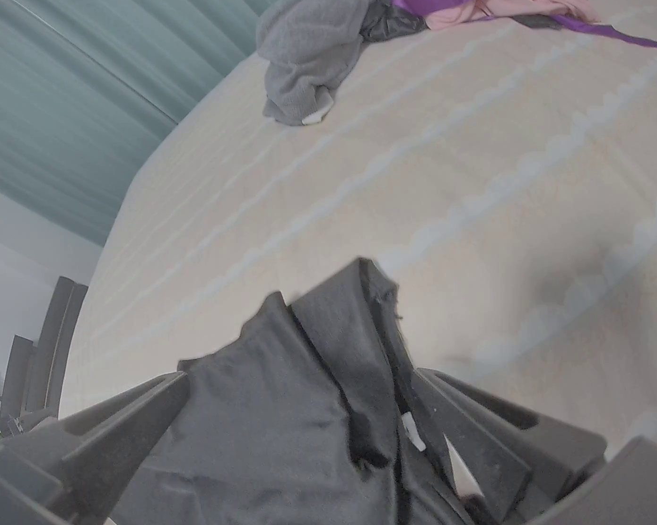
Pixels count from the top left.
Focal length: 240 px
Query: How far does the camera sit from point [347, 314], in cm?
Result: about 14.0 centimeters
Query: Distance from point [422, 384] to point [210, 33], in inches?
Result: about 61.8 inches
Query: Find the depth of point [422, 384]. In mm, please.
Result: about 89 millimeters
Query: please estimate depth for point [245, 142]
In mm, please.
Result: about 347 millimeters
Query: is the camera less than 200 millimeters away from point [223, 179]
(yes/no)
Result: no
